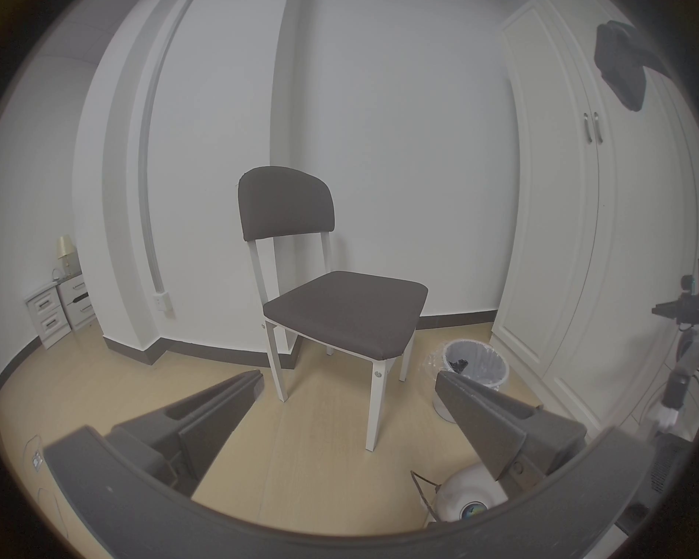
[request] Give me the range from the camera to the spot at x=328, y=387. Give it in millimeters.
[reply] 716 millimeters
[request] Give me the depth of the spot at x=328, y=342. Give it in millimeters.
[reply] 371 millimeters
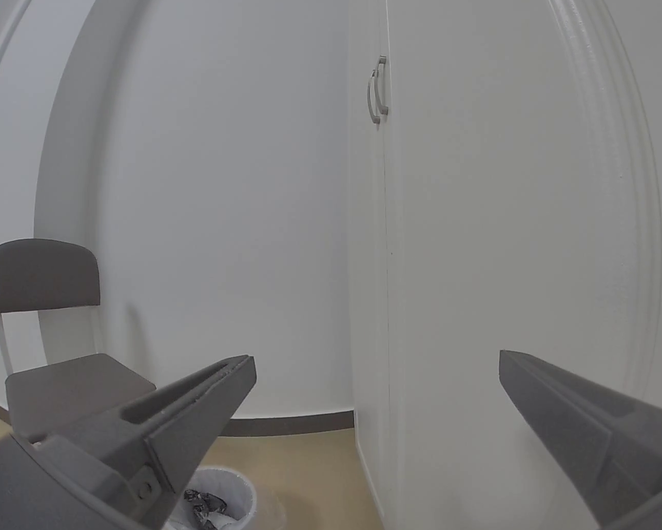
[request] Give me the range from the camera to the spot at x=488, y=414. Give it in millimeters.
[reply] 180 millimeters
[request] Give me the depth of the spot at x=180, y=121. Give it in millimeters.
[reply] 888 millimeters
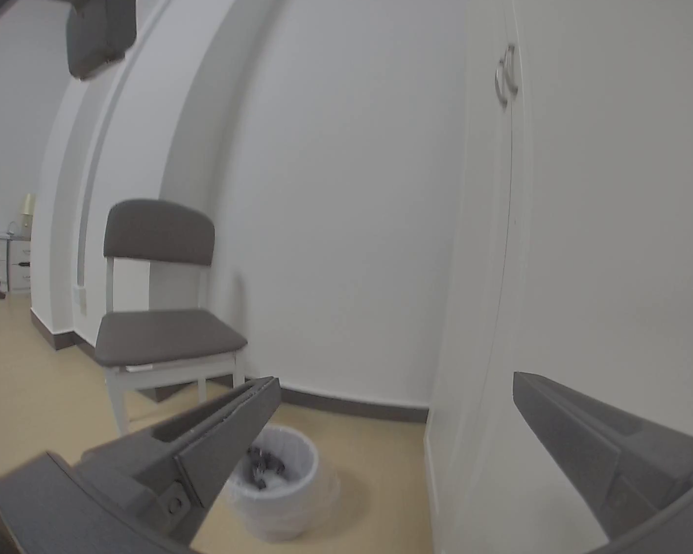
[request] Give me the range from the camera to the spot at x=263, y=459. Give it in millimeters.
[reply] 570 millimeters
[request] Give me the depth of the spot at x=576, y=350. Give it in millimeters.
[reply] 161 millimeters
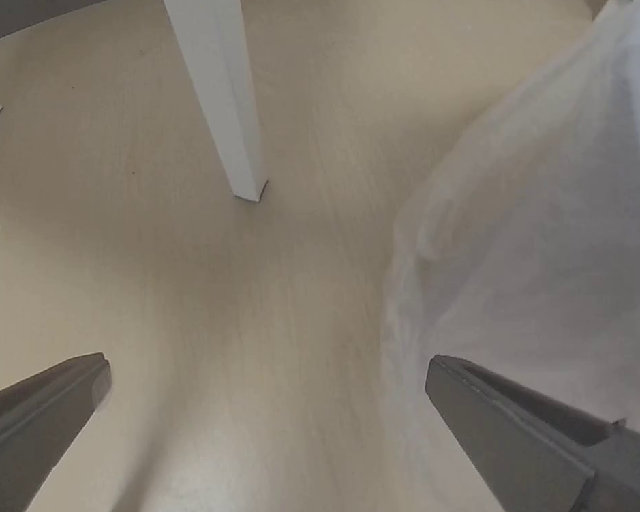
[request] Give me the range from the camera to the spot at x=398, y=265. Give it in millimeters.
[reply] 301 millimeters
[request] Give me the depth of the spot at x=360, y=468. Give it in millimeters.
[reply] 263 millimeters
